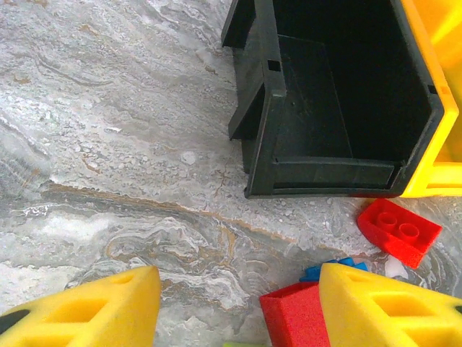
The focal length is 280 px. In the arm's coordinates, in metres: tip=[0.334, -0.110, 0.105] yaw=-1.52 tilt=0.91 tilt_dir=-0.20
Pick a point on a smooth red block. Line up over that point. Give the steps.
Smooth red block: pixel (403, 234)
Where the gripper would land: (192, 289)
Gap right in the image ≈ 0.146 m
Gap up in the image ≈ 0.038 m
Image right, in the arm's axes = (cos(yaw), sin(yaw)) = (cos(-1.52), sin(-1.52)) = (0.051, -0.999)
Image up, in the arm's axes = (-sin(yaw), cos(yaw)) = (0.999, 0.051)
Move = gap right × image right + gap up × image up = 0.146 × (0.051, -0.999) + 0.038 × (0.999, 0.051) = (0.045, -0.144) m
New position = tip + move = (0.334, -0.110) + (0.045, -0.144) = (0.379, -0.254) m
Distance to move = √(0.045² + (-0.144)²) = 0.151 m
Lined up to begin with (within 0.02 m)? 0.151 ≥ 0.02, so no
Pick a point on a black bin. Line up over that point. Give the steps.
Black bin: pixel (337, 116)
Where the gripper would land: (192, 289)
Gap right in the image ≈ 0.121 m
Gap up in the image ≈ 0.147 m
Image right, in the arm's axes = (cos(yaw), sin(yaw)) = (cos(-1.52), sin(-1.52)) = (0.051, -0.999)
Image up, in the arm's axes = (-sin(yaw), cos(yaw)) = (0.999, 0.051)
Move = gap right × image right + gap up × image up = 0.121 × (0.051, -0.999) + 0.147 × (0.999, 0.051) = (0.153, -0.113) m
New position = tip + move = (0.334, -0.110) + (0.153, -0.113) = (0.487, -0.223) m
Distance to move = √(0.153² + (-0.113)²) = 0.190 m
Lined up to begin with (within 0.02 m)? 0.190 ≥ 0.02, so no
